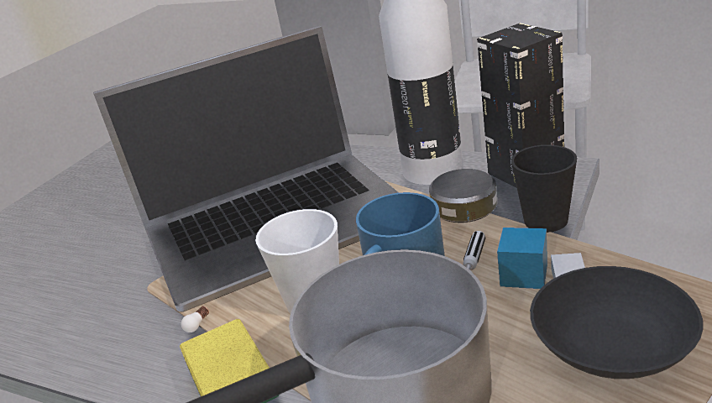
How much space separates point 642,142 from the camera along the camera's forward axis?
2.669 meters

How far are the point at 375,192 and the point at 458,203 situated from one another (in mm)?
138

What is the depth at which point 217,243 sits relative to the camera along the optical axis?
884 mm

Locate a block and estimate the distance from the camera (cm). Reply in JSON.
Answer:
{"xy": [522, 258], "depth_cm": 70.6}

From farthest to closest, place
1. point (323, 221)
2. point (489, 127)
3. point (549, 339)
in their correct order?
1. point (489, 127)
2. point (323, 221)
3. point (549, 339)

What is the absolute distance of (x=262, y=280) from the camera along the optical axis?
81.8 centimetres

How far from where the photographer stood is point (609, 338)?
635 millimetres

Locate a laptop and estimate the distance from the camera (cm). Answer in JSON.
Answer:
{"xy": [235, 159], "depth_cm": 98.0}

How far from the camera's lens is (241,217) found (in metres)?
0.937

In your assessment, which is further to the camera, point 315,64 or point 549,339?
point 315,64

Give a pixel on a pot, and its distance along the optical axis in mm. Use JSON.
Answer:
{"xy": [383, 336], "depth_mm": 691}

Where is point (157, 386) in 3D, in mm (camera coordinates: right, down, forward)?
(-201, 187, 692)

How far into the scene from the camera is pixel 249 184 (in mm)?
999

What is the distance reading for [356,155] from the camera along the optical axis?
3.527ft

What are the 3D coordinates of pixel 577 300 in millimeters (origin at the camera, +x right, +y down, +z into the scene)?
(217, 98, 670)

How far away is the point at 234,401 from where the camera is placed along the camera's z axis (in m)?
0.510

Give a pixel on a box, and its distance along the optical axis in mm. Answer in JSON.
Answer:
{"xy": [520, 93], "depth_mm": 827}

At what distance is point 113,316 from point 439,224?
15.76 inches

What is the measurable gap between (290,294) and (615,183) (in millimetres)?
1999

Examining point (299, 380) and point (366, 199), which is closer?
point (299, 380)

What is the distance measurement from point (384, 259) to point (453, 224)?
0.714ft
